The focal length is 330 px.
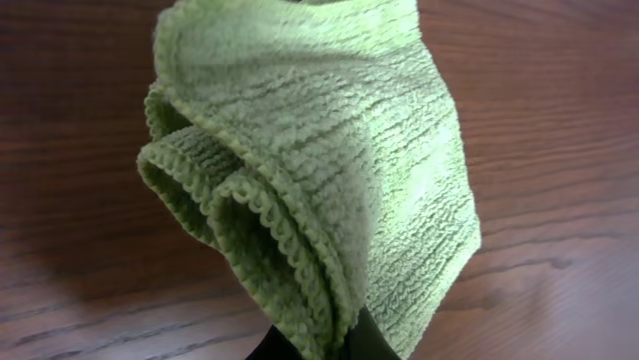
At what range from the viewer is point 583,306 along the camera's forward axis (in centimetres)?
26.0

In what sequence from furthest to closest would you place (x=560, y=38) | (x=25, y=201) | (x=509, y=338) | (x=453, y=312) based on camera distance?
(x=560, y=38), (x=509, y=338), (x=453, y=312), (x=25, y=201)

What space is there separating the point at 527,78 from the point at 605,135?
116mm

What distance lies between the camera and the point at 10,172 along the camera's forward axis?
0.110 metres

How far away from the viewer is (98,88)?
0.402ft

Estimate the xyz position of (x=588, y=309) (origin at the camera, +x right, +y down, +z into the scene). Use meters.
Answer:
(0.218, 0.106, 0.263)

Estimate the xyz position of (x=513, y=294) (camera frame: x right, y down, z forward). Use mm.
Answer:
(133, 79, 222)

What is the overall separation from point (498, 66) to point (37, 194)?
26.6cm

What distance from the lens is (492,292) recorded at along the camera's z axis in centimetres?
21.3

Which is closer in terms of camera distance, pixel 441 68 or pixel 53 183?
pixel 53 183

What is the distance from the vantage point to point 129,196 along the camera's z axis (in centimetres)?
12.5

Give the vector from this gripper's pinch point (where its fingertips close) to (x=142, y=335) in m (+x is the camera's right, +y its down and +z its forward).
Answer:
(-0.069, 0.026, 0.029)

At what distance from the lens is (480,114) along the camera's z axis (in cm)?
21.5

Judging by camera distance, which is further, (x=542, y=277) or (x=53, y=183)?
(x=542, y=277)

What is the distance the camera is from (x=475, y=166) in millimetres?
211

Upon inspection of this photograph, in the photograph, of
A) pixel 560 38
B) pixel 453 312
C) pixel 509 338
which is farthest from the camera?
pixel 560 38

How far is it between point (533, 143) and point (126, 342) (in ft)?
0.904

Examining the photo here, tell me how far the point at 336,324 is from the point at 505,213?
197mm

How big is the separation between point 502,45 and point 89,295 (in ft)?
0.915

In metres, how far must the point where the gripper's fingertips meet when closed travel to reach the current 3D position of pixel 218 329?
0.067

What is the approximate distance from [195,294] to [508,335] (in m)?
0.207

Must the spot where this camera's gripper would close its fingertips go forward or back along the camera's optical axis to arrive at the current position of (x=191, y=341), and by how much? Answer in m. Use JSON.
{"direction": "forward", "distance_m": 0.037}

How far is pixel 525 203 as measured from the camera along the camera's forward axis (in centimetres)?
23.2

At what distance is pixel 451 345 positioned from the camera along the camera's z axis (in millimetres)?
195

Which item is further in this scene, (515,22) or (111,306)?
(515,22)

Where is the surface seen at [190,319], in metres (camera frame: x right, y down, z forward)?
(-0.054, 0.057, 0.132)

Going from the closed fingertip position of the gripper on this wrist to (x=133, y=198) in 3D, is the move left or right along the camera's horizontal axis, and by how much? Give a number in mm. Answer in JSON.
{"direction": "left", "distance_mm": 73}
